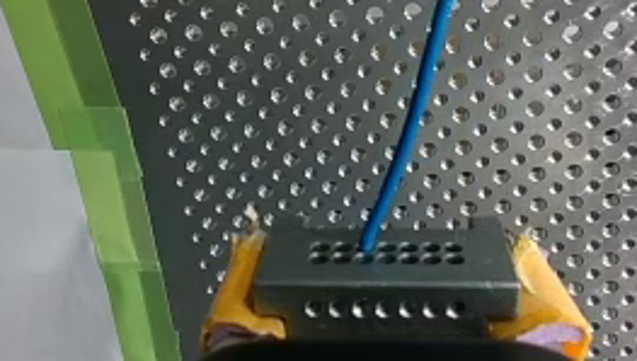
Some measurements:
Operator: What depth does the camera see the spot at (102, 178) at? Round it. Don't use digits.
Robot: eighteen inches
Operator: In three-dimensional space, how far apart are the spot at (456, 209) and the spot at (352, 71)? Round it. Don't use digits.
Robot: four inches
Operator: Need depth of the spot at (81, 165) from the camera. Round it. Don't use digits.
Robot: eighteen inches
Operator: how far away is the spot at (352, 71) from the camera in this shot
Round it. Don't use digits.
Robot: sixteen inches
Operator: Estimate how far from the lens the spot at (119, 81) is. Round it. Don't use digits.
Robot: seventeen inches
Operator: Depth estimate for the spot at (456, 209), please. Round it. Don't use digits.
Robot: seventeen inches
